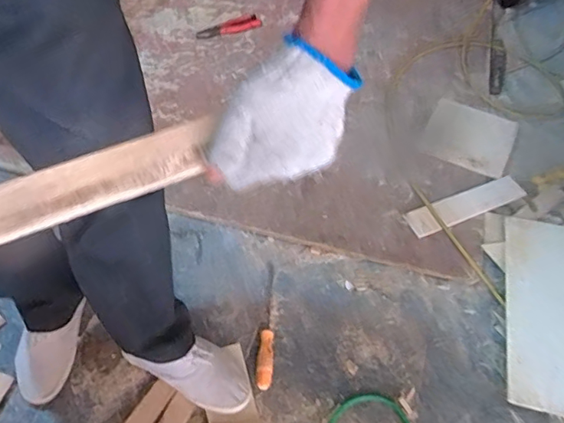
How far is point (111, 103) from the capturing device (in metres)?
0.514

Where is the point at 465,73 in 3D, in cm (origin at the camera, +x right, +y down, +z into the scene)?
(46.4, -35.1, 127.5)

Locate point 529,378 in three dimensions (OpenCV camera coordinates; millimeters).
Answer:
(405, 275, 830)

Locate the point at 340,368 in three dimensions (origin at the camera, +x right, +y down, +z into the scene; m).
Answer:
(0.101, 0.273, 0.861)

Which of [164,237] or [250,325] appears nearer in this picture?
[164,237]

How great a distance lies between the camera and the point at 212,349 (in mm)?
826

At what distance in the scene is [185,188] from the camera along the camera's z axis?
3.448 feet

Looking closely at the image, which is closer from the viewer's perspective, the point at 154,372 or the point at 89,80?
the point at 89,80

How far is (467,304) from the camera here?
923 millimetres

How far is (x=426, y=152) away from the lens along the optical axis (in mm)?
1154

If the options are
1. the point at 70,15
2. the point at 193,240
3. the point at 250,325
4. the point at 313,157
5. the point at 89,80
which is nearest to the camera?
the point at 313,157

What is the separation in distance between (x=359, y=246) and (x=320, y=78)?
653 millimetres

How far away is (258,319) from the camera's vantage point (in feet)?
2.972

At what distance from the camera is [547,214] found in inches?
39.79

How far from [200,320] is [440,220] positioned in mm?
511

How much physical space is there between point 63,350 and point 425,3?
1.374m

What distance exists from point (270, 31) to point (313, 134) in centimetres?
107.5

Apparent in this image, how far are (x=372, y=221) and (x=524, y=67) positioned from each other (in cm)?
63.8

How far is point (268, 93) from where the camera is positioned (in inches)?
14.67

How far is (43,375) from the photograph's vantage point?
2.631 ft

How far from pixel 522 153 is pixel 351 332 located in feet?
1.862

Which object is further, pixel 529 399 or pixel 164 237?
pixel 529 399

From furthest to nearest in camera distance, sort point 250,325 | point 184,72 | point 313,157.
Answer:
point 184,72
point 250,325
point 313,157
